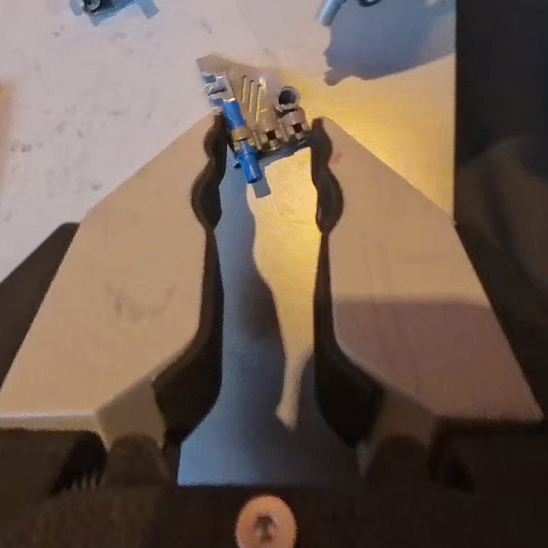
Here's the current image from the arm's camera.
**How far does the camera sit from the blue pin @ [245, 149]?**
Approximately 13.8 cm.

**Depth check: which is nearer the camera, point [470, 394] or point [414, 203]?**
Point [470, 394].

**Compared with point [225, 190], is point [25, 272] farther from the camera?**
Nope.

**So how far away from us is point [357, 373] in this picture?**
Approximately 7.3 cm.

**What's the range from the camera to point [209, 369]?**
Approximately 8.0 cm.

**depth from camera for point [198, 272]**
Approximately 8.5 cm.

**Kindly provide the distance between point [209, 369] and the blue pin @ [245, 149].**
Approximately 7.5 cm.

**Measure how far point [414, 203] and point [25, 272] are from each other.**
Approximately 7.0 cm.

